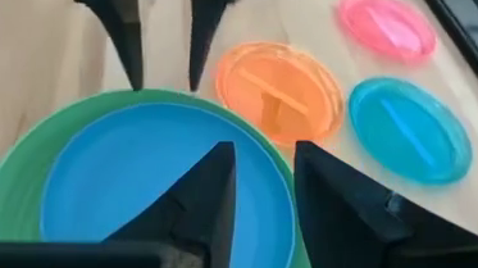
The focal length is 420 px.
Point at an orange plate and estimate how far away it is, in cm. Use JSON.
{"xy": [276, 85], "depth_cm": 50.6}
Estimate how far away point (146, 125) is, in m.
0.38
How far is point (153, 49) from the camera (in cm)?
50.3
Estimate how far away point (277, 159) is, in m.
0.37
